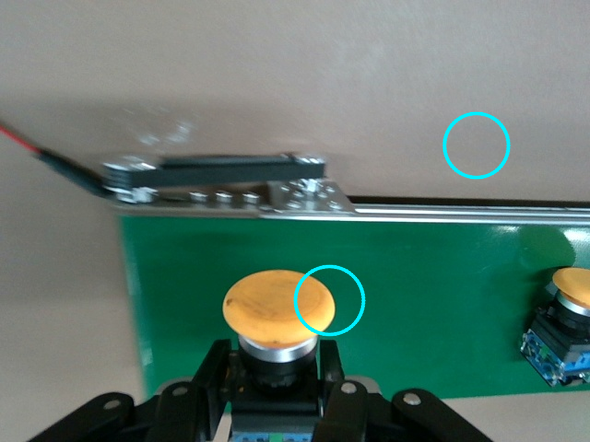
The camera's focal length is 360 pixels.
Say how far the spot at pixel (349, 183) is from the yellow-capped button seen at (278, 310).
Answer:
6.6 inches
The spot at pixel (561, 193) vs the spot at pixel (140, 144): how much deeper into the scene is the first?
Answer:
2.2 inches
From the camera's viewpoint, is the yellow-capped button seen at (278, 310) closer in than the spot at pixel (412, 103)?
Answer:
Yes
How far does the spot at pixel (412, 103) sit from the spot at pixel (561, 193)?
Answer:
6.2 inches
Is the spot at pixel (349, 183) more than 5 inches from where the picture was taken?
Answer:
Yes
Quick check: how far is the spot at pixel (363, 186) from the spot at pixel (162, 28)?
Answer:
6.7 inches
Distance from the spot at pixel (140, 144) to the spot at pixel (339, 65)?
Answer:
5.6 inches
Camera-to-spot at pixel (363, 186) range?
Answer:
10.7 inches
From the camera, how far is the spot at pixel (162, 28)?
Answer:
8.4 inches
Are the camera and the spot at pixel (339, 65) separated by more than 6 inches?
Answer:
Yes
